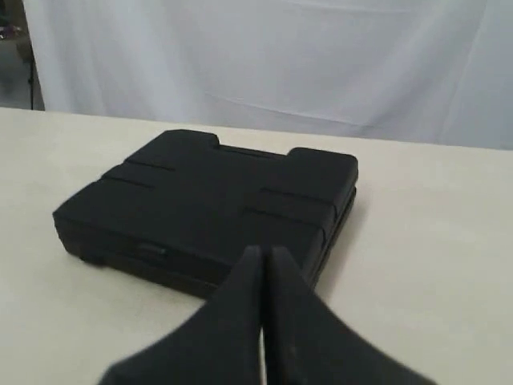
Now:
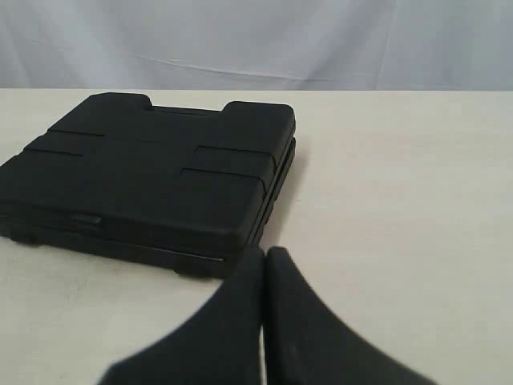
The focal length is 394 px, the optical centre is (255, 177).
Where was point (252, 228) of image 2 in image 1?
[309, 276]
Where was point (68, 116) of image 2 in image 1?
[143, 148]
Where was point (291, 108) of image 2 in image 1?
[355, 159]
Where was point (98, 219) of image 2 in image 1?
[163, 250]
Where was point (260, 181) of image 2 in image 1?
[320, 229]
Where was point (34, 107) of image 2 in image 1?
[111, 134]
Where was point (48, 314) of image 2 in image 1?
[107, 337]
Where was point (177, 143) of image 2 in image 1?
[241, 183]
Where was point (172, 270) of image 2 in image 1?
hidden
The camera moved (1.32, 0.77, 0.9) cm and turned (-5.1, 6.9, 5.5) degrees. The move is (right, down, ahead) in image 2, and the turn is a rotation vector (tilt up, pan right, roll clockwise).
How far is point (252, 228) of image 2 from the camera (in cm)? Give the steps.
In image 1: (309, 276)
Lens distortion: small
With the camera's turn undone = (309, 276) rotated by (5.1, -6.9, -5.5) degrees = (268, 235)
Shift in x = 268 - 252 = 16 px
Pixels from centre = 268 - 255 = 13 px
Depth = (focal length · move right - pixels from centre · move ahead) / shift = (394 · 1.32 - 13 · 0.9) / 16 = (520.08 - 11.7) / 16 = 508.38 / 16 = 31.8 cm
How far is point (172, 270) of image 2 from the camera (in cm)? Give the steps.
In image 1: hidden, so can't triangulate
Depth ≈ 34.3 cm
